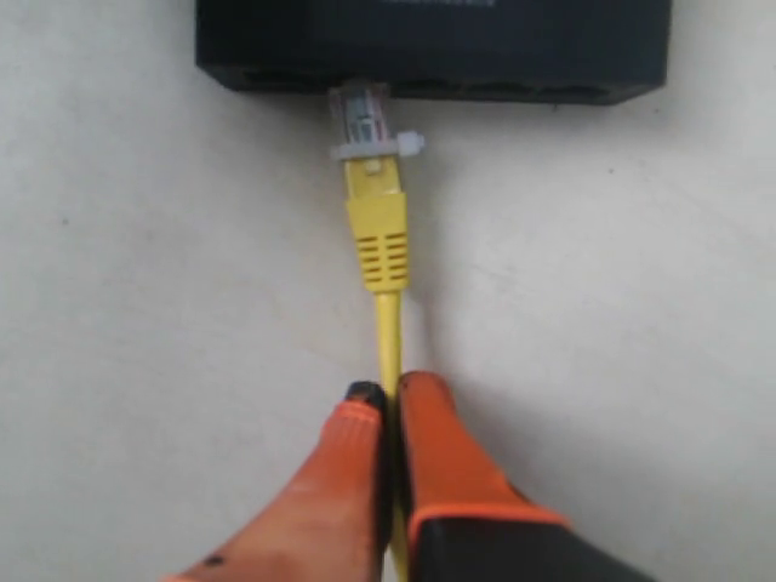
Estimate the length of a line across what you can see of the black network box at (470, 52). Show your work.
Physical size ≈ 8.2 cm
Edges: (197, 52), (667, 52)
Size in pixels = 667 - 197 = 470 px
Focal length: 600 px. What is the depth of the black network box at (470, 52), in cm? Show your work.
Distance from the camera = focal length · physical size / size in pixels = 600 · 8.2 / 470 = 10.5 cm
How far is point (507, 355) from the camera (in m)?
0.134
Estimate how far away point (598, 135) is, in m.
0.130
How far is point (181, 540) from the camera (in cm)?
13.7
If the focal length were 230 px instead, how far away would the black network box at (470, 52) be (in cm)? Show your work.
Distance from the camera = focal length · physical size / size in pixels = 230 · 8.2 / 470 = 4.0 cm
